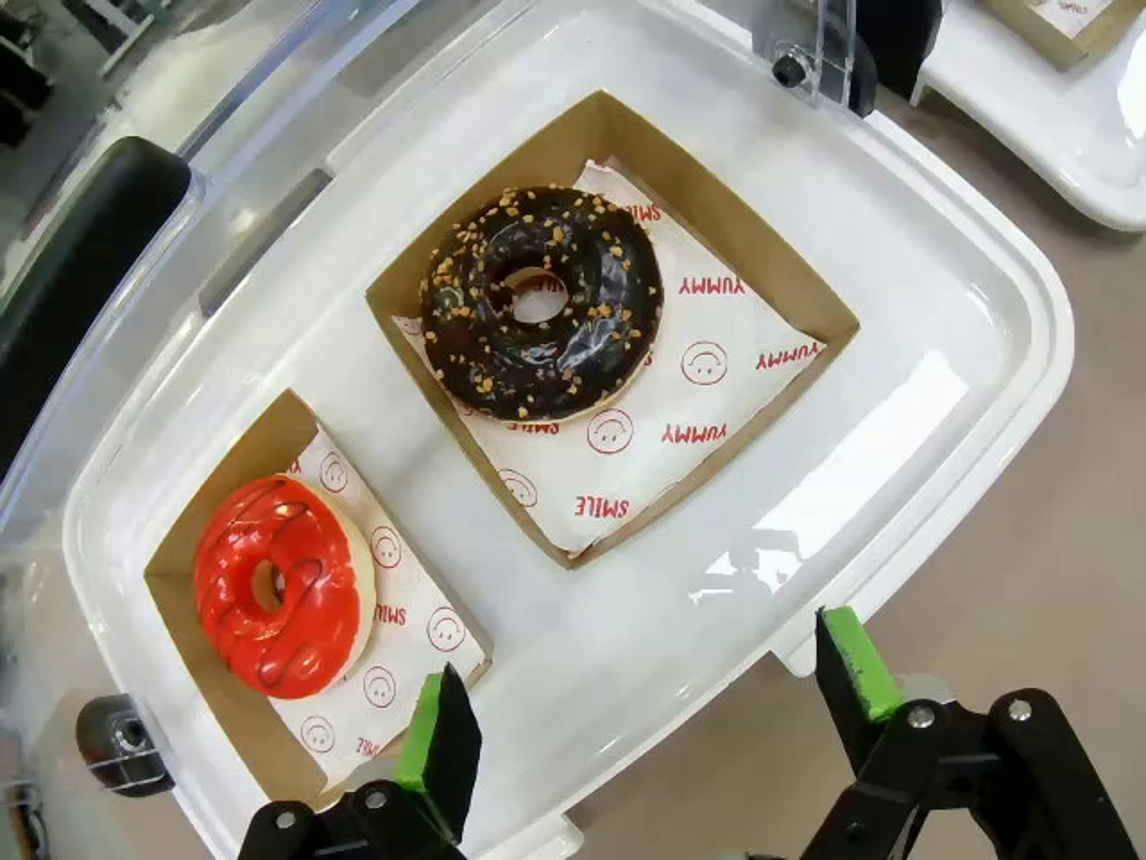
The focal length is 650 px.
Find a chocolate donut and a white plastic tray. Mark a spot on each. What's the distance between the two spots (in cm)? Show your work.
Chocolate donut: at (511, 368), depth ≈ 22.4 cm
White plastic tray: at (826, 515), depth ≈ 22.3 cm
Gap in the image plane ≈ 12.5 cm
Depth gap = 22.4 - 22.3 = 0.1 cm
Total distance = √(gap in the image plane² + depth gap²) = √(12.5² + 0.1²) = 12.5 cm
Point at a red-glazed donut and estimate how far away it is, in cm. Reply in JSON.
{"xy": [289, 653], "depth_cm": 23.4}
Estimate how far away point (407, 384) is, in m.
0.27
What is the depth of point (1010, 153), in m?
0.22
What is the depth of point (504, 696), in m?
0.24
